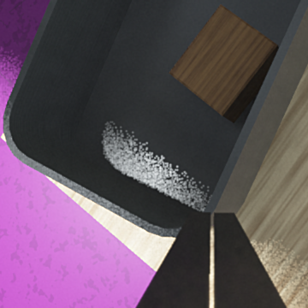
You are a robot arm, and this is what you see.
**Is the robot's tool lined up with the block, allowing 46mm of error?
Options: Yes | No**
Yes

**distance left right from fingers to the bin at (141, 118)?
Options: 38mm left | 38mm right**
38mm left

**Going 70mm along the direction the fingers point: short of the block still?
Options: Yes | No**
Yes

